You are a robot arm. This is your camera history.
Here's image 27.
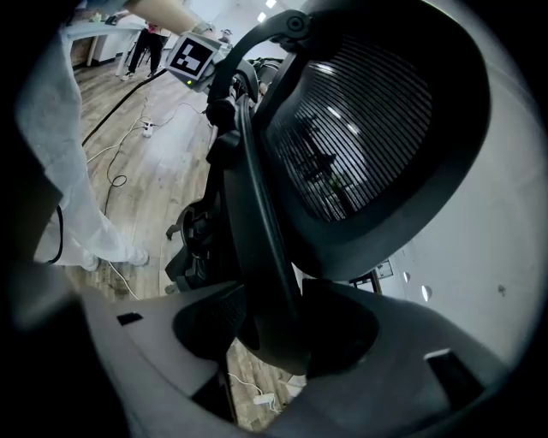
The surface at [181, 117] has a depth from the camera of 125.1 cm.
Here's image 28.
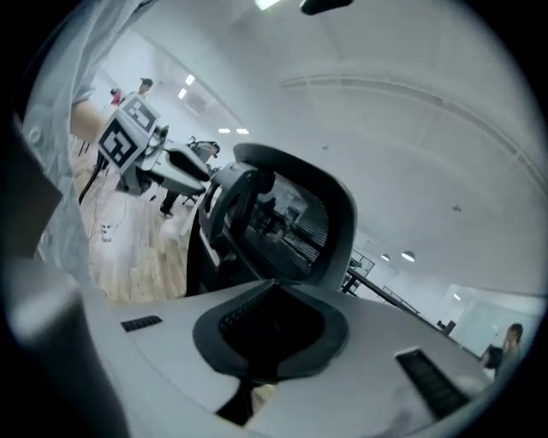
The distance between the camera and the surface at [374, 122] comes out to 166.6 cm.
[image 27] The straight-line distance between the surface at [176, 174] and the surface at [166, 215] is 44.1 cm.
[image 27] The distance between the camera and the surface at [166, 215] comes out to 81.4 cm.
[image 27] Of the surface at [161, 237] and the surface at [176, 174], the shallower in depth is the surface at [161, 237].
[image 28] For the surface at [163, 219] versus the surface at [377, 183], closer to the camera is the surface at [163, 219].
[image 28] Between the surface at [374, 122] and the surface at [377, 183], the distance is 182.8 cm.
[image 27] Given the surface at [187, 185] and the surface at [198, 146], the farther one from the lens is the surface at [198, 146].
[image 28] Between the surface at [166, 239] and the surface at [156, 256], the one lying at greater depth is the surface at [166, 239].
